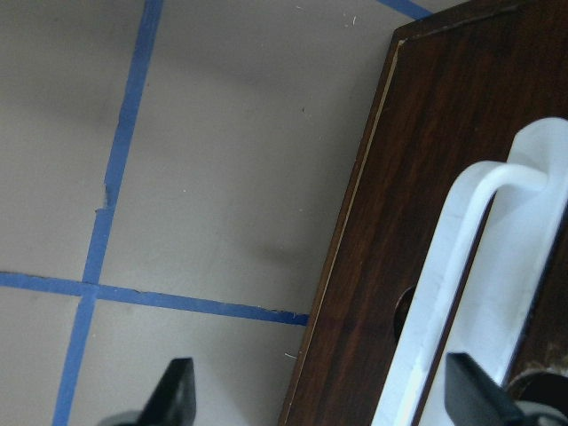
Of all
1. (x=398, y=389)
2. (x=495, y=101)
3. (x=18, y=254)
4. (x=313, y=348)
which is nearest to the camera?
(x=398, y=389)

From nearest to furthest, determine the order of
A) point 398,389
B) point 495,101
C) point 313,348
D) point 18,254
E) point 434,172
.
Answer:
1. point 398,389
2. point 495,101
3. point 434,172
4. point 18,254
5. point 313,348

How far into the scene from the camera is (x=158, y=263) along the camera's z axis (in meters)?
0.28

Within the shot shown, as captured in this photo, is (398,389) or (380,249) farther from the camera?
(380,249)

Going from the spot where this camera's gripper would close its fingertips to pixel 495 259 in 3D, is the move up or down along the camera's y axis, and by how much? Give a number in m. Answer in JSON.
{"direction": "up", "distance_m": 0.041}

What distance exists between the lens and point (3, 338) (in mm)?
256

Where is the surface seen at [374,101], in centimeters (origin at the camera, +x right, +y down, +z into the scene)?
(6.3, -8.0, 30.0)

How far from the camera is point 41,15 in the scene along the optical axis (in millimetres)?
227

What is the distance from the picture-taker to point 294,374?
0.33 meters

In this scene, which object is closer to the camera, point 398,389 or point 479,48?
point 398,389

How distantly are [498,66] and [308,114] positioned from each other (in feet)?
0.42

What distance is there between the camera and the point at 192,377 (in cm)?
14.2

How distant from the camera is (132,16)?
24.1cm

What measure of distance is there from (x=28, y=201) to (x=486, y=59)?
0.877 ft

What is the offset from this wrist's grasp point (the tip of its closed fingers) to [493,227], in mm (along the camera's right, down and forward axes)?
(71, -53, 4)

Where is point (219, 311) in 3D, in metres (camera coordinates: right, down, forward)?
(-0.051, 0.073, 0.299)

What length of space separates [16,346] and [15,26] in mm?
193

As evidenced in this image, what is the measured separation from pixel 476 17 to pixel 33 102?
25.1 cm

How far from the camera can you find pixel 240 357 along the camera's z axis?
1.026ft

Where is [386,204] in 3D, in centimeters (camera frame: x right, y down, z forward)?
(6.2, -0.4, 26.0)

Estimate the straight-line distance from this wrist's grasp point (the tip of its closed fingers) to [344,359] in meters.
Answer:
0.12

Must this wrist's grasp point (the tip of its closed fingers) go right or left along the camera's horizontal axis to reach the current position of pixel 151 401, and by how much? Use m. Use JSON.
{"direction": "left", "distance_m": 0.049}

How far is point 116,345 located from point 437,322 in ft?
0.73

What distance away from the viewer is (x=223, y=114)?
10.64 inches

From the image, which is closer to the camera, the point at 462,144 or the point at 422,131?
the point at 462,144

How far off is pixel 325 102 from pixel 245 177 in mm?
78

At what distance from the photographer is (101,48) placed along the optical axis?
24.0cm
